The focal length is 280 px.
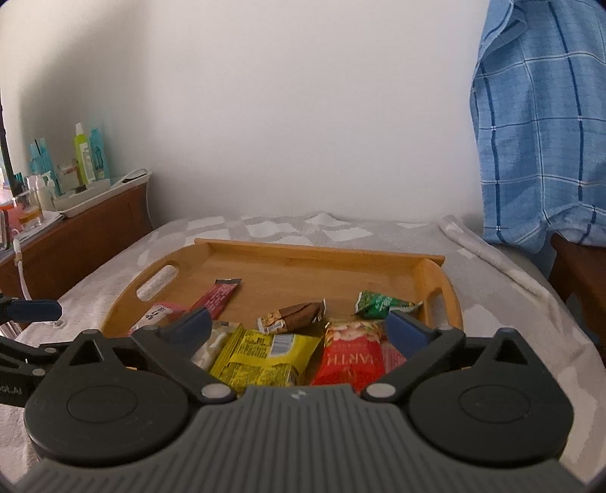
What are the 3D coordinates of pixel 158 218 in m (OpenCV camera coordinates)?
(-0.423, -0.069, 0.769)

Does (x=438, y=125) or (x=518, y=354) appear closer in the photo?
(x=518, y=354)

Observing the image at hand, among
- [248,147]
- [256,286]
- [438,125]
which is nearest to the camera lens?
[256,286]

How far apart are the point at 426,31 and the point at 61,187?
99.5cm

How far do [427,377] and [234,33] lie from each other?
2.268 feet

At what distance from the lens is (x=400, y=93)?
47.9cm

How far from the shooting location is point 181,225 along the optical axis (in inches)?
25.26

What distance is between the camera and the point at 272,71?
0.53 metres

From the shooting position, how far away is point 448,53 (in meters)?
0.40

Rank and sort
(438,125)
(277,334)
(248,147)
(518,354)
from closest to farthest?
(518,354) < (277,334) < (438,125) < (248,147)

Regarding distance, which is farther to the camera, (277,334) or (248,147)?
(248,147)

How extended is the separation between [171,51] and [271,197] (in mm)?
476

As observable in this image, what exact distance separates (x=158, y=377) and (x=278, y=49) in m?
0.63

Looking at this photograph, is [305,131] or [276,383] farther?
[305,131]

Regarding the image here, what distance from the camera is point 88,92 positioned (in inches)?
25.12

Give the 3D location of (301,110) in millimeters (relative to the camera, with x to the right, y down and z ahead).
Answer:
(3, -277, 550)

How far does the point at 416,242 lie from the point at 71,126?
1.15m

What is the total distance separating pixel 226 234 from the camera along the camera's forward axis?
54.1cm

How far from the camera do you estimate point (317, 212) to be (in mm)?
642

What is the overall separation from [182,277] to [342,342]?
0.831 ft

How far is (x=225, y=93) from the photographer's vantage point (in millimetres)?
570

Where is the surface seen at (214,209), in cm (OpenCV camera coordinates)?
(-22.4, -8.4, 70.8)

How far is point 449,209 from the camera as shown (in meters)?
0.55
